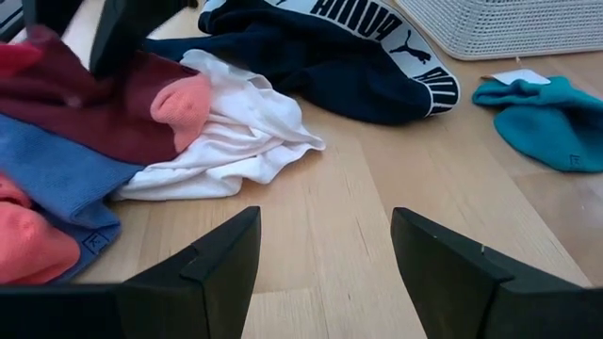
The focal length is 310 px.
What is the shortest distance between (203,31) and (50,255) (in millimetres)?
258

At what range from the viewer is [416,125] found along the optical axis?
0.246m

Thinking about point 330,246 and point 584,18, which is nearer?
point 330,246

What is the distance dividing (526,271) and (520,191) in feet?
0.578

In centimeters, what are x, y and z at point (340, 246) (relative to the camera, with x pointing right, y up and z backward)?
(2.3, -4.5, -17.8)

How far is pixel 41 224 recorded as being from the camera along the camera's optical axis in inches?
5.60

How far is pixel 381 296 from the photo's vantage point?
15.9cm

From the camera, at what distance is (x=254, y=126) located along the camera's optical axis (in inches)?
7.67

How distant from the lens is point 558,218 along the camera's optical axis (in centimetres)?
19.0

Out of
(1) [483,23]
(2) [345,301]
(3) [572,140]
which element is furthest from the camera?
(1) [483,23]

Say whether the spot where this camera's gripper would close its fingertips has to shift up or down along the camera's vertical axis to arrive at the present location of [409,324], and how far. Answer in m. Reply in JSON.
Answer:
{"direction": "down", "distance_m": 0.059}

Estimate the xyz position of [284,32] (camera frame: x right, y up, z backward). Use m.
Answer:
(-0.014, 0.113, -0.250)

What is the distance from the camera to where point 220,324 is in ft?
0.206

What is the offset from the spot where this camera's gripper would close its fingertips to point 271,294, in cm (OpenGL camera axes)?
(-2.6, -4.7, -5.1)

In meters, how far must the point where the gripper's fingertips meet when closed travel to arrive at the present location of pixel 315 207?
0.086

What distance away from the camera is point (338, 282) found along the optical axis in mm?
164

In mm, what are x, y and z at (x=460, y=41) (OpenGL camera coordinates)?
(152, 122, -288)

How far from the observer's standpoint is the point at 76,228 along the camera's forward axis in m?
0.155

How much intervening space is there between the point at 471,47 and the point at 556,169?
0.471 feet

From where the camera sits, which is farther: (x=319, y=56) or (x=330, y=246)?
(x=319, y=56)

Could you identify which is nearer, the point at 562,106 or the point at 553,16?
the point at 562,106

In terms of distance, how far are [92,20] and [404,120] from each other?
0.234 m

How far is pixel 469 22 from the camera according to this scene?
0.897ft

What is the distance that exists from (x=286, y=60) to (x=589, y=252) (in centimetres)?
23.9

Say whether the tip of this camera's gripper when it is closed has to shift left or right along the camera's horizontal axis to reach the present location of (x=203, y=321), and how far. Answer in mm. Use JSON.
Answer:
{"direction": "left", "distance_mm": 28}

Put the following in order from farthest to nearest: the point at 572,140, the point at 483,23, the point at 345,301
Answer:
the point at 483,23, the point at 572,140, the point at 345,301

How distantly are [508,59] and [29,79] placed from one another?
1.306 feet
